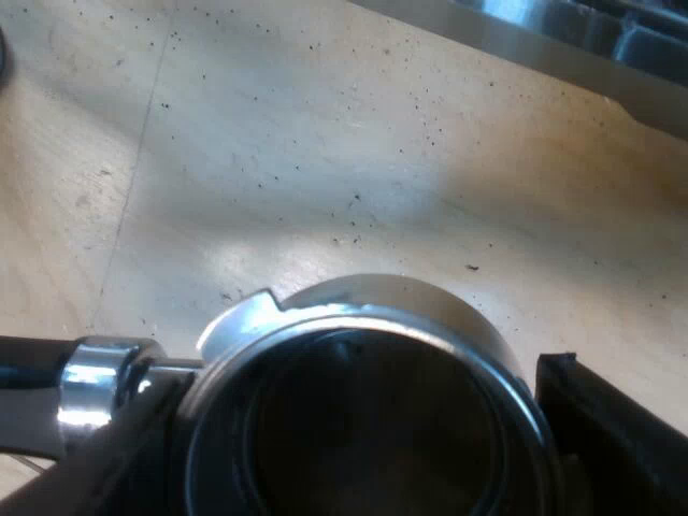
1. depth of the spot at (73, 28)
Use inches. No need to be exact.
~11 in
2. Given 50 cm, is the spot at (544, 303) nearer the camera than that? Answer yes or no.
yes
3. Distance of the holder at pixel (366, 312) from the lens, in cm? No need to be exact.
~10 cm
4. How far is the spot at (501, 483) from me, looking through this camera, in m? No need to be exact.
~0.12 m
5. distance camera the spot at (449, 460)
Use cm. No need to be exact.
~13 cm
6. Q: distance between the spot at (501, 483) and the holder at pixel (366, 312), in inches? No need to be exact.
~2 in
